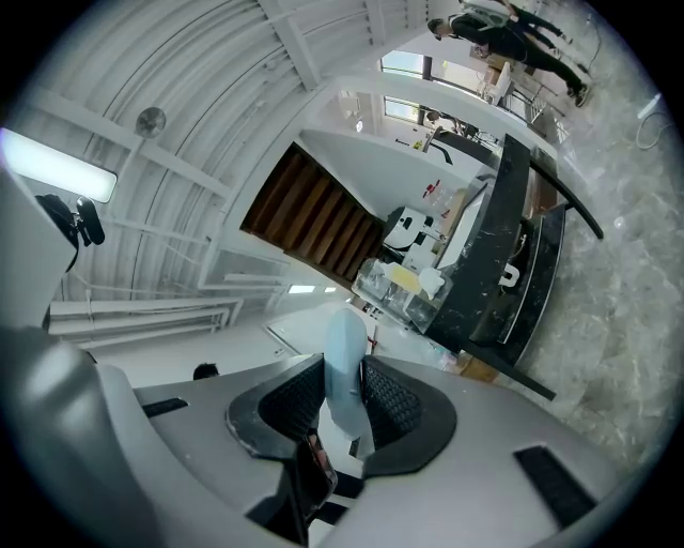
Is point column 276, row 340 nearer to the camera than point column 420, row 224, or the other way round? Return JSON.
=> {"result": "point column 420, row 224"}
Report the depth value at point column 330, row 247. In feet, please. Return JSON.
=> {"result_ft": 8.7}
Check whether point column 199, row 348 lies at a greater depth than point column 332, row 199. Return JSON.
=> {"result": false}
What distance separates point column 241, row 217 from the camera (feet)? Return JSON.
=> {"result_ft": 4.9}
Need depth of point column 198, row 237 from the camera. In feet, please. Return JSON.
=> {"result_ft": 4.4}
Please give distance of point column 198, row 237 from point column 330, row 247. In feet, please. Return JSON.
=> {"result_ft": 6.1}
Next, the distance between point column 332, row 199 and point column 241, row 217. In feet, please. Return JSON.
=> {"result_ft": 4.2}
